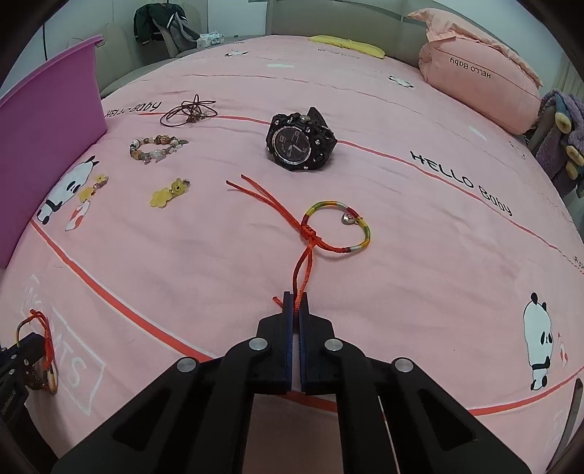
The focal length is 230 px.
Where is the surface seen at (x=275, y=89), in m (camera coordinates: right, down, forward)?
(-0.031, -0.282, 0.322)

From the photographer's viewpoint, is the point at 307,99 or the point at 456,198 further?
the point at 307,99

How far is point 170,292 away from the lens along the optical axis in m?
0.118

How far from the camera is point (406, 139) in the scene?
259mm

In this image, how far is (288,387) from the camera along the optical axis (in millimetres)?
66

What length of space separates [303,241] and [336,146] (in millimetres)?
138

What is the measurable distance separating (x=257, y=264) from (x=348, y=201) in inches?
3.57

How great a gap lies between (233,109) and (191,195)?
179 millimetres

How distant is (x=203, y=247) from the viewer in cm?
13.7

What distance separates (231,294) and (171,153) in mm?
175

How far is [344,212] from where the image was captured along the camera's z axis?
0.165 meters

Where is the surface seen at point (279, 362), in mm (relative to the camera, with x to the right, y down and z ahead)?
(-5, 40, 73)

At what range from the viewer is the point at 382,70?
0.603 m

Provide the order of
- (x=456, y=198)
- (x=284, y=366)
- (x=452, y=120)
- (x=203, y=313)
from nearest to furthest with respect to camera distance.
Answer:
(x=284, y=366) → (x=203, y=313) → (x=456, y=198) → (x=452, y=120)

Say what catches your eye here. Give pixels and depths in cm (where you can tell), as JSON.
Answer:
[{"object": "watch", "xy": [297, 140], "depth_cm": 18.4}, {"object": "red cord bracelet", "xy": [328, 233]}]

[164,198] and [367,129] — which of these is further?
[367,129]

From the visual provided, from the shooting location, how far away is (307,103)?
291 millimetres

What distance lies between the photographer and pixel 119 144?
211mm
